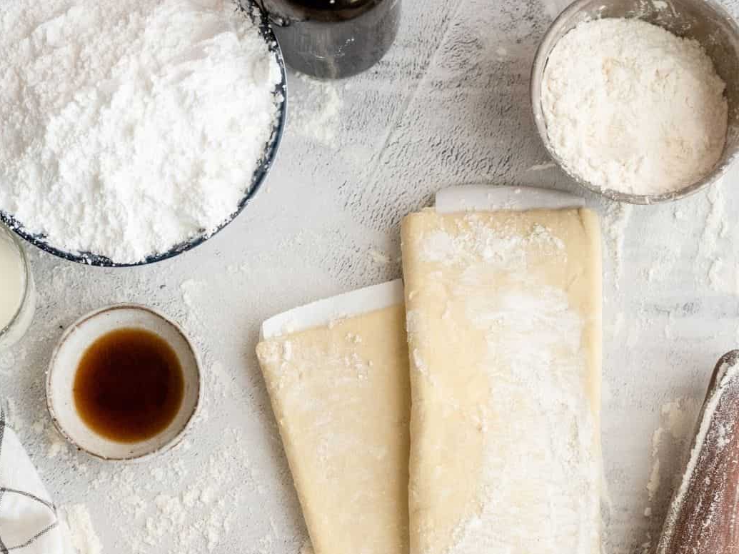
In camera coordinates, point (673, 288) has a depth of 65.0 centimetres.
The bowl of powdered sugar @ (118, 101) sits 57.6 centimetres from the camera.
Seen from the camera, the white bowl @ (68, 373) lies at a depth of 64.7 centimetres.
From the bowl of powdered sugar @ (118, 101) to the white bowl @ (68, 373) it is 13.1 centimetres.
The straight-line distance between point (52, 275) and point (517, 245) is 20.9 centimetres.
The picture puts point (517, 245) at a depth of 63.3 centimetres.
